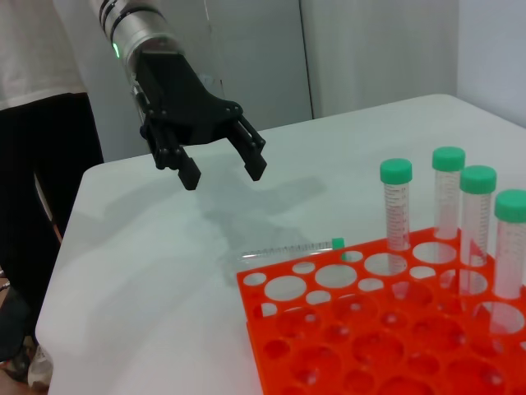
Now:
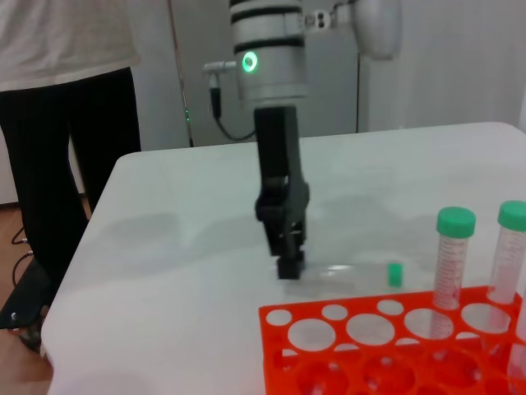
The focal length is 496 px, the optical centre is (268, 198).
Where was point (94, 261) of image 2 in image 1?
[76, 263]
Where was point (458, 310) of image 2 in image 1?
[409, 250]
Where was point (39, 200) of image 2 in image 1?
[10, 228]
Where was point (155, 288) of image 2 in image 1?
[139, 279]
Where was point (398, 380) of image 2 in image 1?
[363, 313]
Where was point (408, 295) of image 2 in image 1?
[365, 244]
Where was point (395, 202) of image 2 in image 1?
[353, 177]
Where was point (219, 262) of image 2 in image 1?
[196, 249]
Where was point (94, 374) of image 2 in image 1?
[92, 358]
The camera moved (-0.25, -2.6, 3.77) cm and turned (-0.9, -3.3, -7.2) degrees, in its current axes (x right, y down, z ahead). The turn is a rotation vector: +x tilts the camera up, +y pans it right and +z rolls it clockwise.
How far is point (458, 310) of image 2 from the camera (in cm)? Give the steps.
In image 1: (409, 250)
Lens distortion: small
With the camera's turn undone = (409, 250) rotated by (0.9, 3.3, 7.2) degrees = (433, 262)
Shift in y = 262 − 310 = -48 px
Pixels from centre = 262 − 198 = 64 px
Depth = (focal length × move down − pixels from centre × move ahead) / shift = (496 × (-2.6) − 64 × 3.77) / (-48) = (-1289.6 − 241.28) / (-48) = -1530.88 / (-48) = 31.9 cm
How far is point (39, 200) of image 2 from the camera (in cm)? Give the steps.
In image 1: (10, 228)
Lens distortion: small
With the camera's turn undone = (10, 228) rotated by (0.9, 3.3, 7.2) degrees = (44, 190)
Shift in y = 190 − 200 = -10 px
Pixels from centre = 190 − 198 = -8 px
Depth = (focal length × move down − pixels from centre × move ahead) / shift = (496 × (-2.6) − (-8) × 3.77) / (-10) = (-1289.6 − (-30.16)) / (-10) = -1259.44 / (-10) = 125.9 cm
